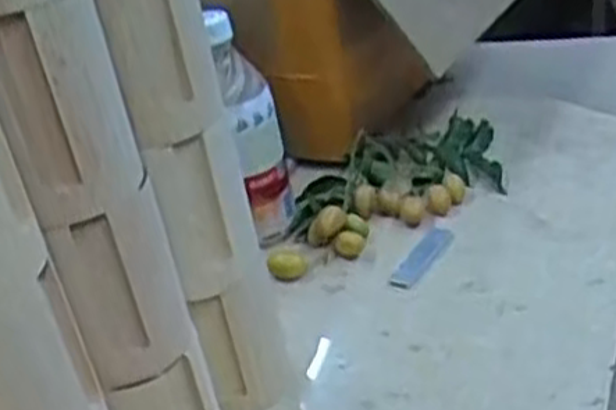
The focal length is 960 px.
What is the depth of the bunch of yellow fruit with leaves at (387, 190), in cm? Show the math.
Edge pixels: (267, 266), (501, 164)
True size: about 22.2 cm
Apparent size = sqrt((501 - 267)^2 + (266 - 164)^2) = 255 px
Depth = focal length * true size / apparent size = 960 * 22.2 / 255 = 83.6 cm
